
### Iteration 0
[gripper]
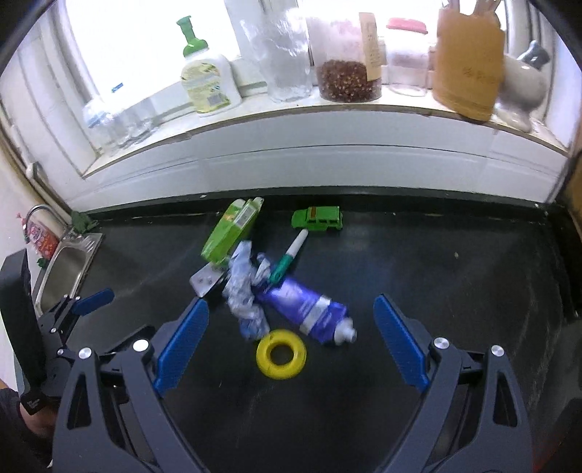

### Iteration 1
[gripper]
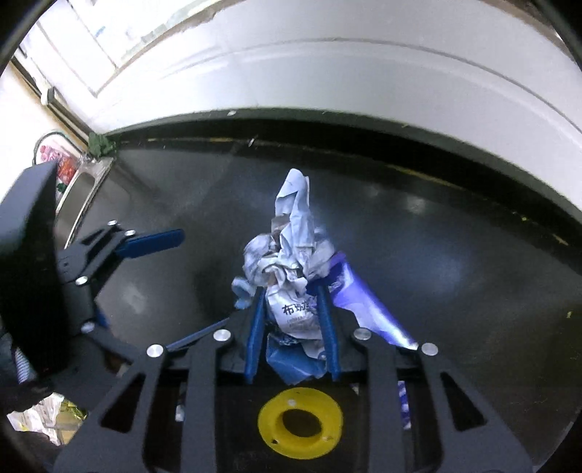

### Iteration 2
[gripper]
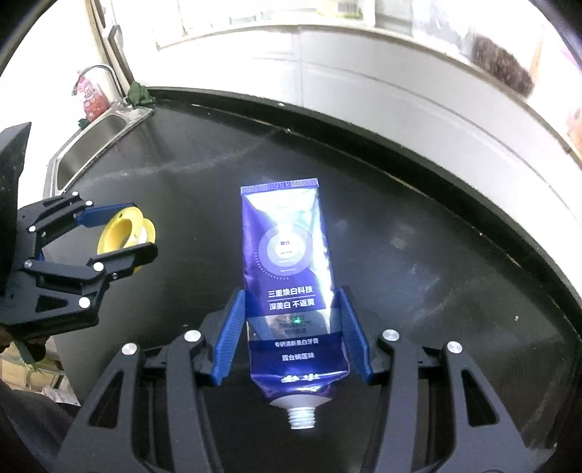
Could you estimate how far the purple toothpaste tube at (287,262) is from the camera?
123 mm
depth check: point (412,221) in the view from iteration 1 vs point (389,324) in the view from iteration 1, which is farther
point (412,221) in the view from iteration 1
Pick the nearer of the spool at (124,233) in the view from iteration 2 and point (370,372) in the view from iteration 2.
point (370,372) in the view from iteration 2
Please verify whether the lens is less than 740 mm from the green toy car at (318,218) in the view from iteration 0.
yep
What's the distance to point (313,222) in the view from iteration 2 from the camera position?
135 mm
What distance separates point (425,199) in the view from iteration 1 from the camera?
161 mm
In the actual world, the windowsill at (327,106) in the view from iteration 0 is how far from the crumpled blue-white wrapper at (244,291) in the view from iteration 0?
249 mm
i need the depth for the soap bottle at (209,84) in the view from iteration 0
247 mm
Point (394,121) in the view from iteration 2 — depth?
217 mm
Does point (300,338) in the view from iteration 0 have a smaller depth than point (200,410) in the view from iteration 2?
nope
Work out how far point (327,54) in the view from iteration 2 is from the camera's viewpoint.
197 mm
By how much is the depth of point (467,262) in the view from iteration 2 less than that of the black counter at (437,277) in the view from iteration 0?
63 mm
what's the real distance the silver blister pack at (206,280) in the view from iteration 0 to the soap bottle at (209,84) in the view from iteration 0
297 mm
